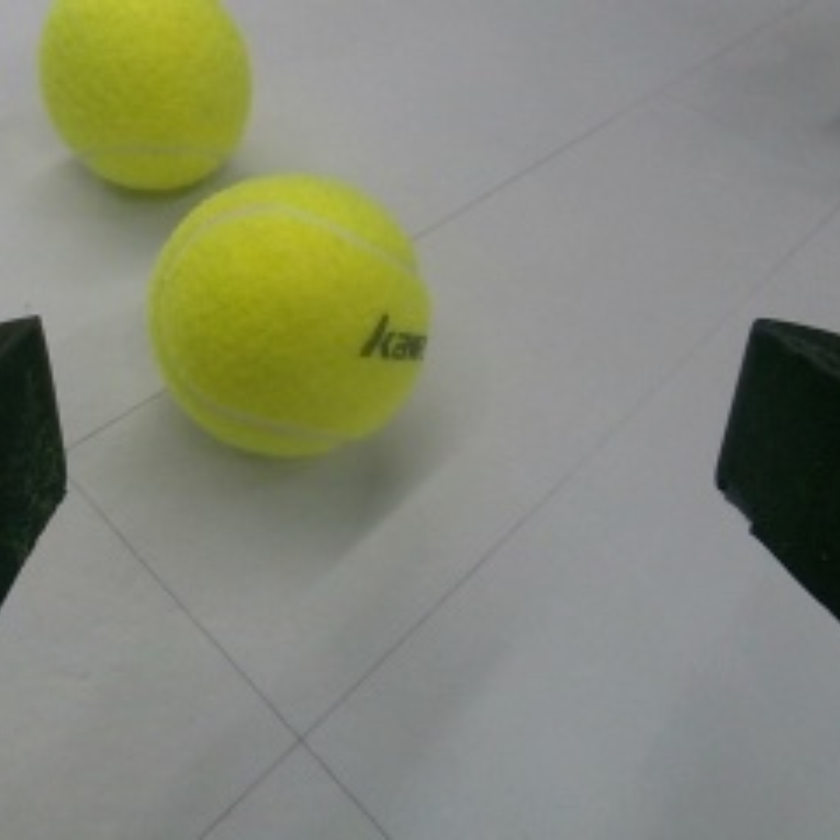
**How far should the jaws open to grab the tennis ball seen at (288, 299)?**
approximately 62 millimeters

